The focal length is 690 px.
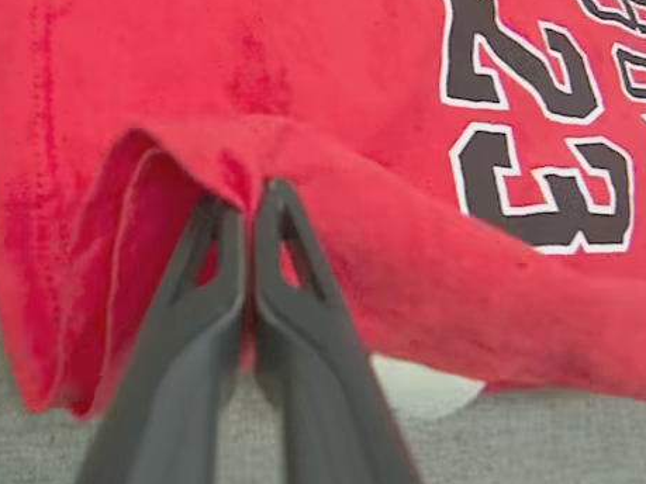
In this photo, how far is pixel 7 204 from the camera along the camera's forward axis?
13.8cm

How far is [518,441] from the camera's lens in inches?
8.20

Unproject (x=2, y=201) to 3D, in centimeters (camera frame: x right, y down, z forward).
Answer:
(-6.8, -0.8, 13.8)

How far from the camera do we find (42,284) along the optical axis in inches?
5.38

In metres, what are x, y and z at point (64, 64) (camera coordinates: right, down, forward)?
(-0.061, -0.042, 0.154)

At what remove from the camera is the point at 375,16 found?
0.215 m

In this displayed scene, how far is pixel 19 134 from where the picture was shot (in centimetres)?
14.3

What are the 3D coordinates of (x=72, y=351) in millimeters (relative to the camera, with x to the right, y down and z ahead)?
(-48, 21, 129)

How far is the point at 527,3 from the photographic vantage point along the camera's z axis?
0.860ft

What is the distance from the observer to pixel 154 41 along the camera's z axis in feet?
0.566

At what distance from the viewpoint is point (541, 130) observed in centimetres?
24.5

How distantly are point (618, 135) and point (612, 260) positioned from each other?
0.054 meters

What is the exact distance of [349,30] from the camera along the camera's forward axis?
0.208m

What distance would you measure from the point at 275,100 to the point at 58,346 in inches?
3.52
